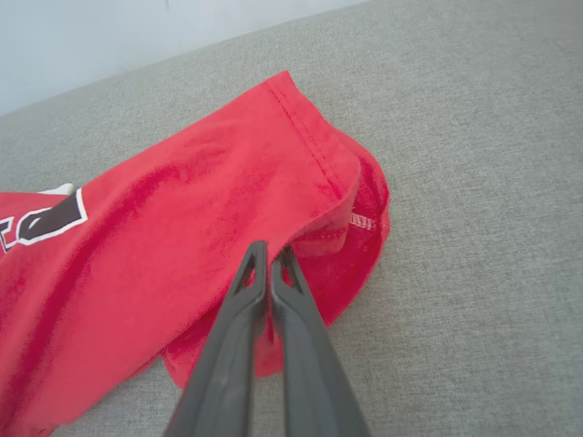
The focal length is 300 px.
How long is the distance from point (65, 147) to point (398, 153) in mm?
289

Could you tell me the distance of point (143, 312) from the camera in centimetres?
13.9

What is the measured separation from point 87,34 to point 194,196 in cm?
46.5

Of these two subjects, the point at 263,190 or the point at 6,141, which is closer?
the point at 263,190

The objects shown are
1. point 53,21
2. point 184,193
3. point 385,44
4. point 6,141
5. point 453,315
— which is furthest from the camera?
point 53,21

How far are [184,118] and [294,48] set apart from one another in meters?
0.12

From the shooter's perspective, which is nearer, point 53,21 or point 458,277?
point 458,277

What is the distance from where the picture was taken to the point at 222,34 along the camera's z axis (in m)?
0.46

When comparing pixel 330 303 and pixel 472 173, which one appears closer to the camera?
pixel 330 303

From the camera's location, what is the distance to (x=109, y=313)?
141 mm

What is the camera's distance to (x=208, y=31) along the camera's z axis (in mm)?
460

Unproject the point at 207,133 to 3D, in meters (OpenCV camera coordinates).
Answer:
(-0.052, -0.053, 0.186)

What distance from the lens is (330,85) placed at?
0.23 metres

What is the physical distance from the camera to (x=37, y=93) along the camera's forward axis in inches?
19.96

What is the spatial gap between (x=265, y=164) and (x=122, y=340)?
11.8cm

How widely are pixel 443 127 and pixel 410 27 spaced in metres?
0.12

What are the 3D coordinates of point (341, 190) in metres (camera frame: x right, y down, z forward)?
(0.025, -0.014, 0.152)

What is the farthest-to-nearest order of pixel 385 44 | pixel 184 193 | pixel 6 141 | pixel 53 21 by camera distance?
pixel 53 21 → pixel 6 141 → pixel 385 44 → pixel 184 193

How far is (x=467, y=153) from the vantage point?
7.08 inches

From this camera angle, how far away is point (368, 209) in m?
0.16

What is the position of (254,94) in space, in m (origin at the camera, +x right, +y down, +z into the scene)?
(-0.026, -0.087, 0.214)

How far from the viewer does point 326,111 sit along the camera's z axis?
219mm

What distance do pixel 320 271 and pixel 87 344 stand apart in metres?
0.12
